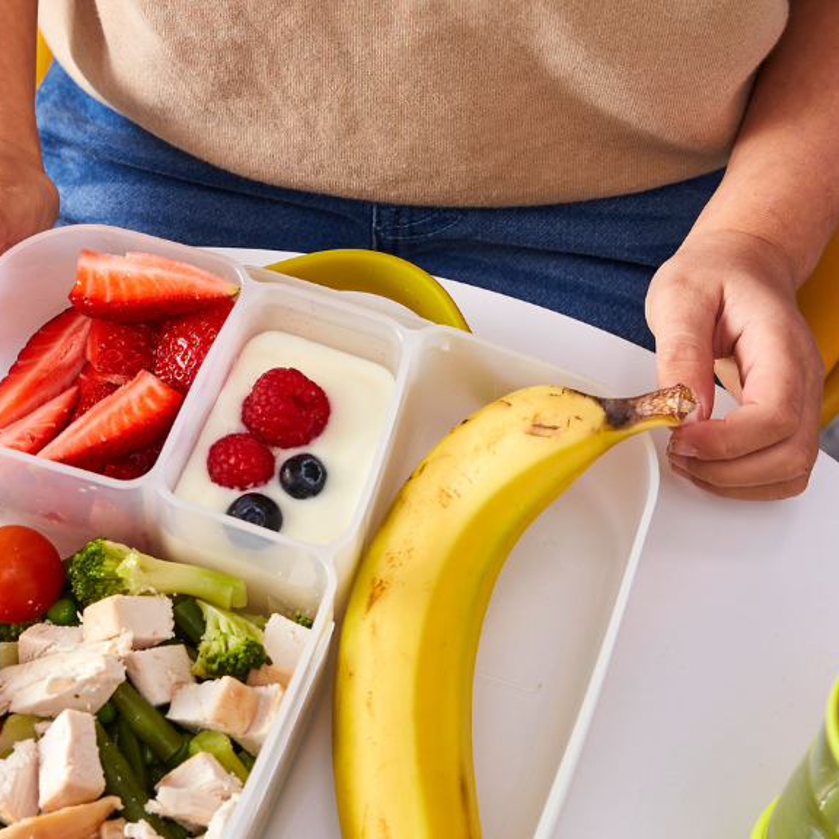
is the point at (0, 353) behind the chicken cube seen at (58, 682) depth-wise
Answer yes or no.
Yes
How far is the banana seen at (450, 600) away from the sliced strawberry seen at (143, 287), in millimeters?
126 mm
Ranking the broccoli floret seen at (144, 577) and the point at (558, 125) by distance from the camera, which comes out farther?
The point at (558, 125)
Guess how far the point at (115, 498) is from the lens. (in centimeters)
36.1 cm
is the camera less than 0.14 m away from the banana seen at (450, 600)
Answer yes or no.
No
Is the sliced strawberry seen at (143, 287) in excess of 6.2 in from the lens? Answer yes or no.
Yes
